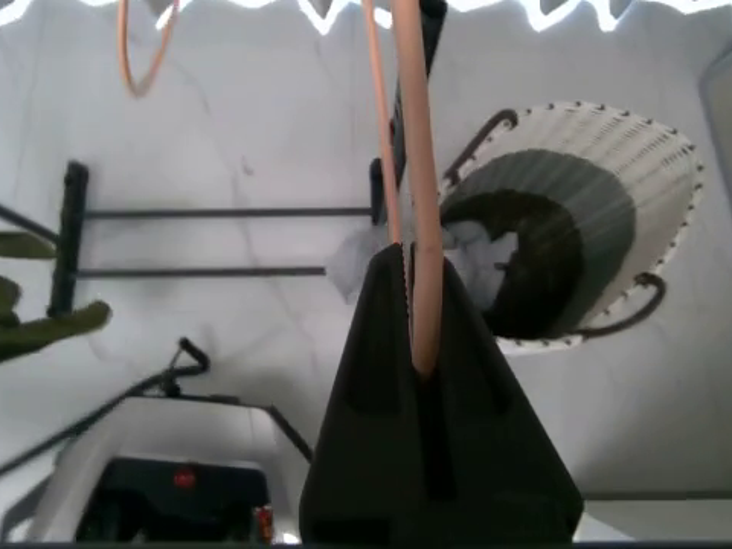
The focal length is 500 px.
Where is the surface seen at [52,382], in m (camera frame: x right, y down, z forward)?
(-0.688, 0.236, 1.066)

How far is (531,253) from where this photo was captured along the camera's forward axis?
110.5cm

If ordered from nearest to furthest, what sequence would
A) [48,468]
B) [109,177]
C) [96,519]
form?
[96,519] → [48,468] → [109,177]

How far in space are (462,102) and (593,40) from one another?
1.318 ft

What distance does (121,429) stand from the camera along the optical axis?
810mm

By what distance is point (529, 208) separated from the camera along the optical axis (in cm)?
103.8

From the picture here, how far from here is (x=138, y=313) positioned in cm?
110.4

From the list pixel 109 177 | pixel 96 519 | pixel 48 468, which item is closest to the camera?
pixel 96 519

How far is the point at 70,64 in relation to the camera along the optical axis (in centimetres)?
123.0

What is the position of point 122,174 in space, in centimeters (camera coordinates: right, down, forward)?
(-58.3, -23.9, 117.1)

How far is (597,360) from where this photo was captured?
111.3cm

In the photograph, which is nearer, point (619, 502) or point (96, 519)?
point (96, 519)

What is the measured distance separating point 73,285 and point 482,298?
917 millimetres

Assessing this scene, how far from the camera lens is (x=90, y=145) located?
1.19m

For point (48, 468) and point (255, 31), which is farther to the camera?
point (255, 31)

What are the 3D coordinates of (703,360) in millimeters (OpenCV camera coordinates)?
(773, 198, 1116)

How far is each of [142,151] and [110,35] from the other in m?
0.34

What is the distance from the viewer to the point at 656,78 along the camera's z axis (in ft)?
4.12

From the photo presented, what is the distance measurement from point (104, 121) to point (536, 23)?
1125 mm

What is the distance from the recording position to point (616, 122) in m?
0.75

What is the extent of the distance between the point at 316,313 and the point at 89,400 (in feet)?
1.72

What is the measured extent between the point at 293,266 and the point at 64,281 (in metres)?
0.51

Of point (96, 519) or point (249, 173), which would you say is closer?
point (96, 519)
